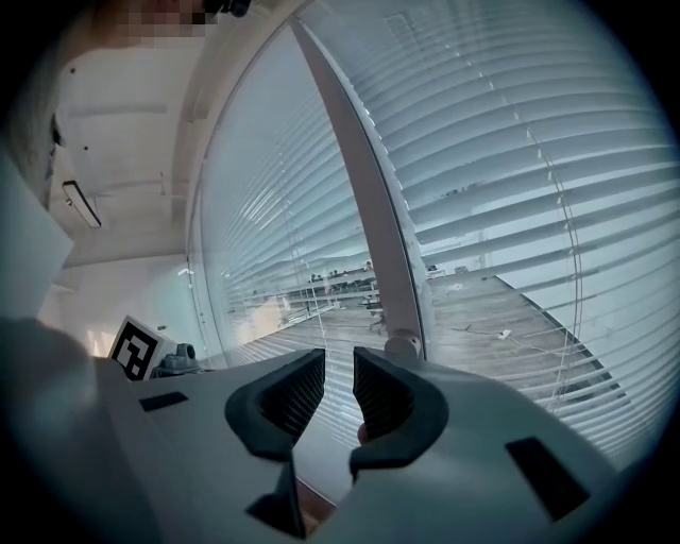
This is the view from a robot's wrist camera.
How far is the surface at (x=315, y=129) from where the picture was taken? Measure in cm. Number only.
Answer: 21.2
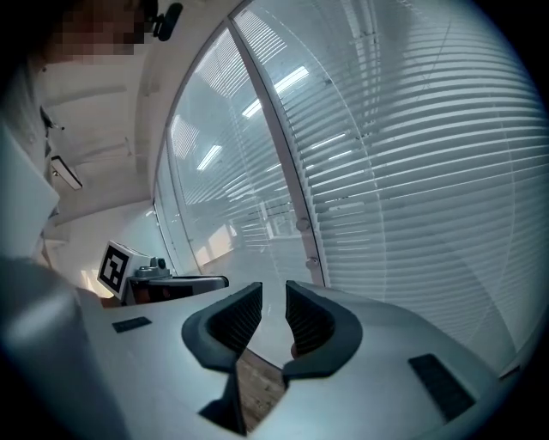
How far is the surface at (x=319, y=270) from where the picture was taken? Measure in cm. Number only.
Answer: 33.6
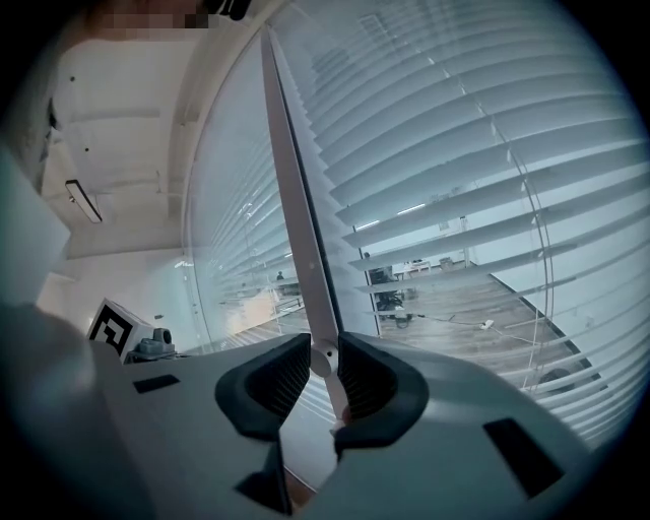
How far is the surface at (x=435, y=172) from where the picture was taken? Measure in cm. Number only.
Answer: 10.1
